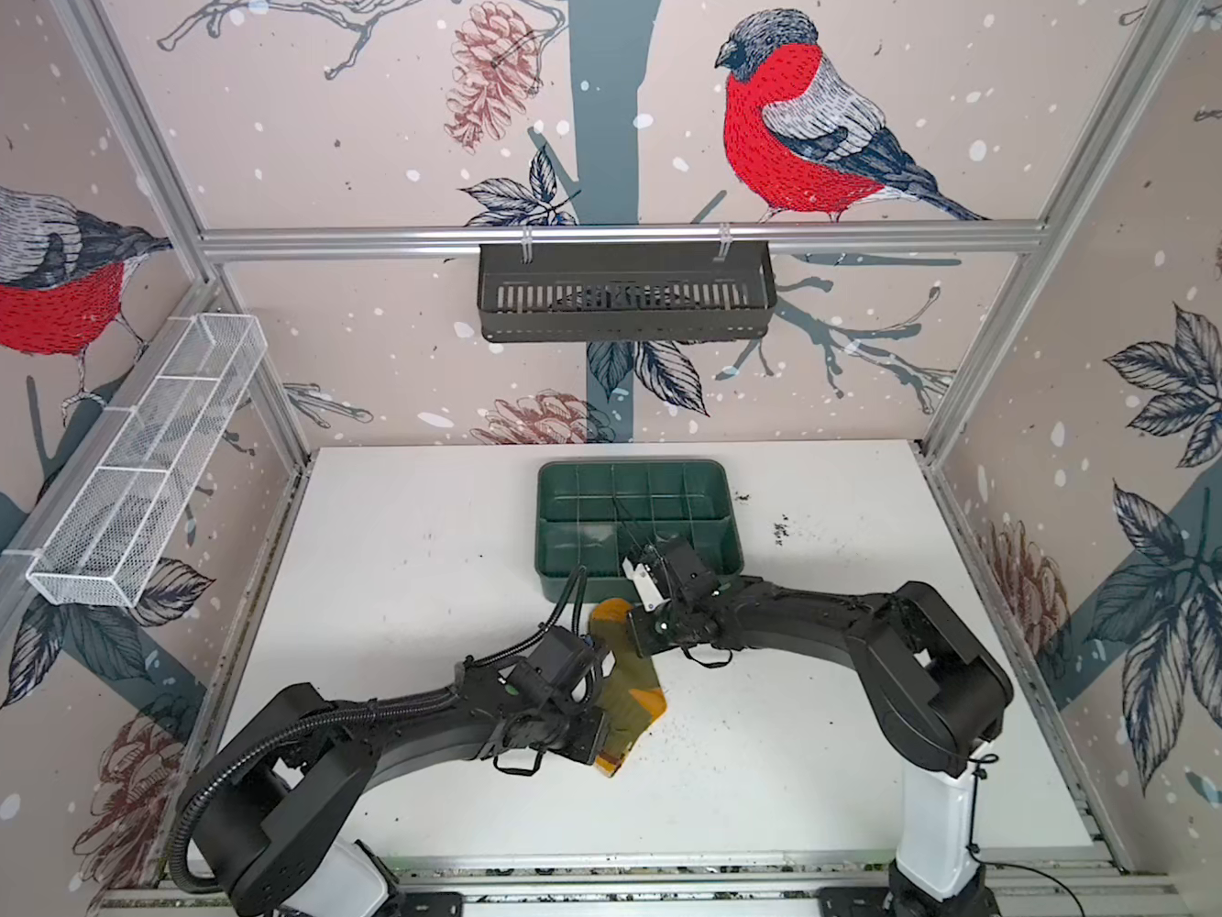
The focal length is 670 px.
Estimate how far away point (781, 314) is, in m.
1.066
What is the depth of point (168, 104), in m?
0.814
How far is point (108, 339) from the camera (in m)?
0.794
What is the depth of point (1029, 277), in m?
0.972
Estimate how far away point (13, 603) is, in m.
0.611
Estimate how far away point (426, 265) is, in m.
0.998
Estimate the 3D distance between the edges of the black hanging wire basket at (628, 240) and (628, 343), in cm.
16.5
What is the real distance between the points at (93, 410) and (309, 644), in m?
0.411
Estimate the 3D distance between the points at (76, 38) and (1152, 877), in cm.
157.4
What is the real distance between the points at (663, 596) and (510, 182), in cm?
59.6
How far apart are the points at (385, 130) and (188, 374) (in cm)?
41.3
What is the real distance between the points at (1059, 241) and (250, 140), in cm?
109.5
